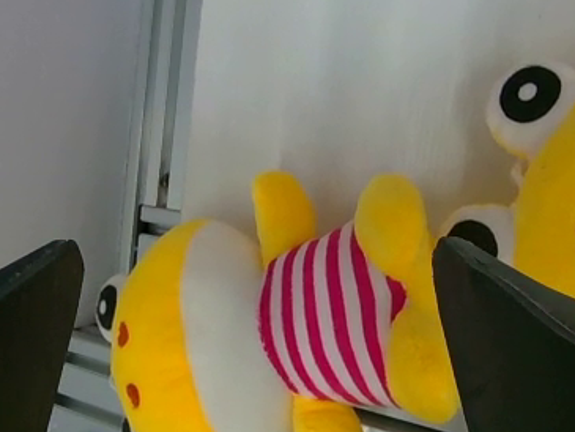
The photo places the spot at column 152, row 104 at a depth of 40.3 cm.
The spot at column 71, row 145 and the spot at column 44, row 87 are 4.4 cm apart.
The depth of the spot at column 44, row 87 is 36.4 cm.
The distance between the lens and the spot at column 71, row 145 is 39.2 cm.
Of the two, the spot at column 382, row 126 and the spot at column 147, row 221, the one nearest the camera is the spot at column 382, row 126.
